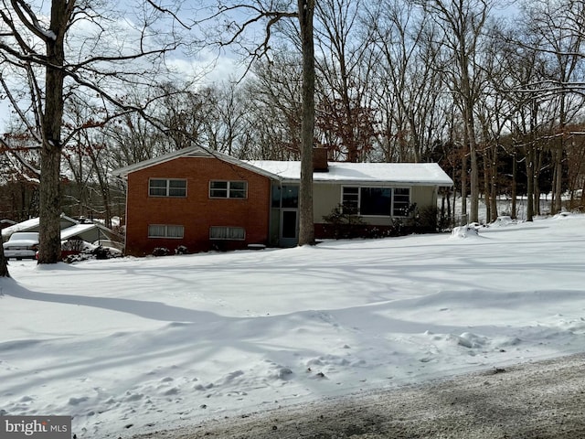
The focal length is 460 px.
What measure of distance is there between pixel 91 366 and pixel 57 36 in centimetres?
1296

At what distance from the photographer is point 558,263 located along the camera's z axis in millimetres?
8320

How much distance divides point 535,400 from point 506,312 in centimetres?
251

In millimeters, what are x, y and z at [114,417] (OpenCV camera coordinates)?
(-1285, 1430, 3295)

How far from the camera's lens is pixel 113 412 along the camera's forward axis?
11.0 feet

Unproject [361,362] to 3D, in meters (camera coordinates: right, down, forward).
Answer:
(0.66, 1.36, 4.33)

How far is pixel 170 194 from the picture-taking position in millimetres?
23453

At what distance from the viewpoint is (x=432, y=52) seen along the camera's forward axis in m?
32.7

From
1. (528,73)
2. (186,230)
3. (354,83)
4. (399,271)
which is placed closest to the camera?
(399,271)

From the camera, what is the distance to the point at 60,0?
13.8 metres

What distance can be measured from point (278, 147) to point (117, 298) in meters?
34.1

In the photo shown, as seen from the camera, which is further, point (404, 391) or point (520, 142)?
point (520, 142)

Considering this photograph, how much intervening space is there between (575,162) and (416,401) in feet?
147

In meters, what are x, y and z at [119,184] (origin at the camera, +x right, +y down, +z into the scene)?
(-17.03, -3.46, 44.81)

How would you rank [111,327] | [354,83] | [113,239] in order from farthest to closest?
[354,83] > [113,239] > [111,327]

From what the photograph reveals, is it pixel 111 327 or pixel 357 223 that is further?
pixel 357 223

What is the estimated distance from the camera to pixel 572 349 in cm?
454

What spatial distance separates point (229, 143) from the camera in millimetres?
41031

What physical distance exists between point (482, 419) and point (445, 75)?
30609mm

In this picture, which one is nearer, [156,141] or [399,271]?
[399,271]

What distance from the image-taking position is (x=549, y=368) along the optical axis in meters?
4.08

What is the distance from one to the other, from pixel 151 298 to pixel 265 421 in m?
4.22

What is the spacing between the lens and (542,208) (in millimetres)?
47438
